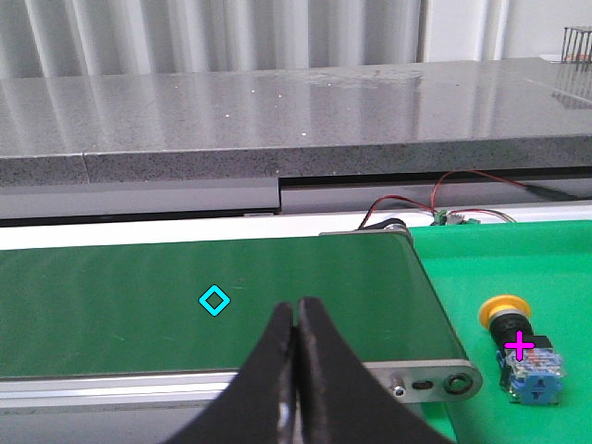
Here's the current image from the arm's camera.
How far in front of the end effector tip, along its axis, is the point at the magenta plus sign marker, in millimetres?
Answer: 170
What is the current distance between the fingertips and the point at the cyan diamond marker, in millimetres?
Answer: 211
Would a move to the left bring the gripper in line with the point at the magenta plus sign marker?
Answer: No.
